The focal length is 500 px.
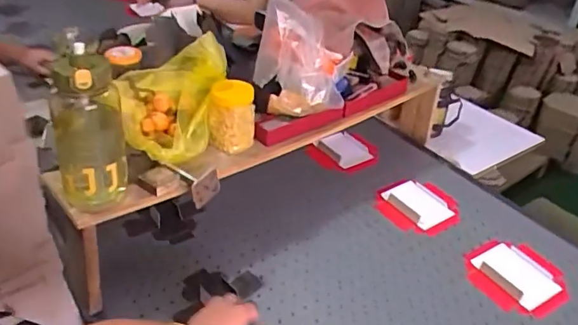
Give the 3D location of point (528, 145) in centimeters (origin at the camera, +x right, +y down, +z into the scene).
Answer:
(60.7, -4.4, 126.3)

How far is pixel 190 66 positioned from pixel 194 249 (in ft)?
1.112

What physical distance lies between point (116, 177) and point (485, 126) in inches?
38.84

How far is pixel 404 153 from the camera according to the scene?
1.279 metres

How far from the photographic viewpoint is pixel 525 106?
2.501 metres

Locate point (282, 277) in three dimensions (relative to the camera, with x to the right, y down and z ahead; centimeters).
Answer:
(-1.2, 20.4, 88.2)

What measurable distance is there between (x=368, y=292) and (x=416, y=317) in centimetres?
8.8

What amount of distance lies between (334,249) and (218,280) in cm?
23.1

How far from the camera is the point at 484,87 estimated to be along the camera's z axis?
267.5 cm

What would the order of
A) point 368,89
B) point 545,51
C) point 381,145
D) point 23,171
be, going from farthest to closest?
point 545,51 → point 381,145 → point 368,89 → point 23,171

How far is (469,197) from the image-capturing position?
1063 millimetres

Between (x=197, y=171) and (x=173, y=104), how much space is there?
19.1cm

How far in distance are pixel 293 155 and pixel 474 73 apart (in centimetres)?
185.6

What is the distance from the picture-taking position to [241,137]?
87.1 cm

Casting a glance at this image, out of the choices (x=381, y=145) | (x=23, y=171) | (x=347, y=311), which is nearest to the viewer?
(x=23, y=171)

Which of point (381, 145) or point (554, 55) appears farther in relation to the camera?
point (554, 55)

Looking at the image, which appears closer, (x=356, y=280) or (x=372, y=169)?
(x=356, y=280)

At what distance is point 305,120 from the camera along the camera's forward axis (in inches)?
38.67

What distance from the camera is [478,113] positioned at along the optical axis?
132.0cm

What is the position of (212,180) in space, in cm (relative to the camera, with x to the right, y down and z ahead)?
(-12.3, 2.9, 79.9)

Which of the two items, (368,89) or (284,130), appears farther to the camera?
(368,89)

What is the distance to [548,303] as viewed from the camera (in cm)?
85.3

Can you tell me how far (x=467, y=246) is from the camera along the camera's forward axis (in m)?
0.956
